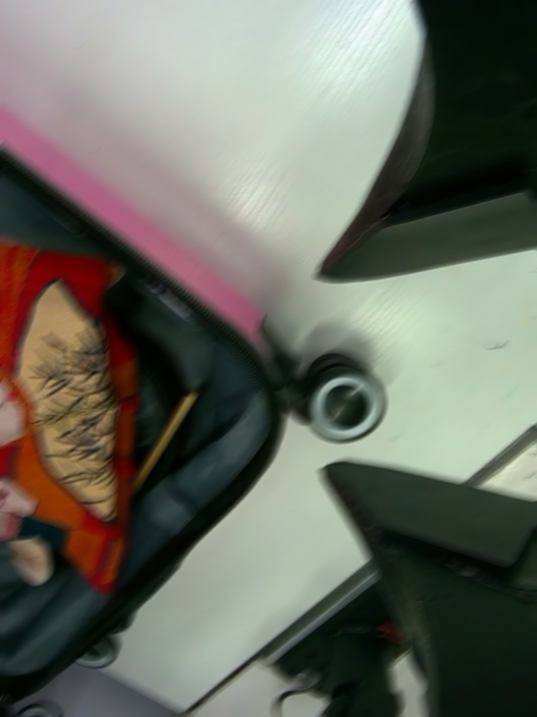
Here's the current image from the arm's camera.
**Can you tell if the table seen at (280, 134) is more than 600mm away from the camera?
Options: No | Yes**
No

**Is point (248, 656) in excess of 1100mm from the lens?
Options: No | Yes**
No

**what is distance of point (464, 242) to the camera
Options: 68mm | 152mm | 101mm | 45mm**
101mm

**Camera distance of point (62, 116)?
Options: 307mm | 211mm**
307mm

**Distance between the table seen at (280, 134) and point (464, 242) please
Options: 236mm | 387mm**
236mm

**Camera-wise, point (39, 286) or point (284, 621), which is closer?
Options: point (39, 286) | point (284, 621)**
point (39, 286)

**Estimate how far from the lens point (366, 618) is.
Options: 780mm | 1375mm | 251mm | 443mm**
443mm

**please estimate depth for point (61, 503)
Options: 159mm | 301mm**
301mm

